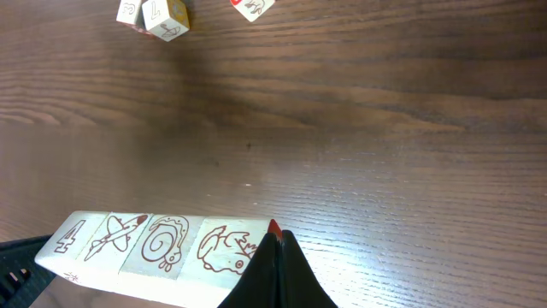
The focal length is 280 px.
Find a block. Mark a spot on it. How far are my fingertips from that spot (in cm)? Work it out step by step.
Where the fingertips would meet: at (270, 254), depth ≈ 9.5 cm
Block: at (164, 12), depth ≈ 25.4 cm
Forward = object depth - fingertip depth = 25.4 - 9.5 = 15.9 cm
Right of the fingertips ≈ -9.8 cm
Down from the fingertips ≈ -16.4 cm
Straight-line distance = √(forward² + right² + down²) = √(15.9² + (-9.8)² + (-16.4)²) = 24.9 cm
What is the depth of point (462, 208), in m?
0.18
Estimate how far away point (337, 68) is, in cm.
21.8
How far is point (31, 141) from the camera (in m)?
0.39
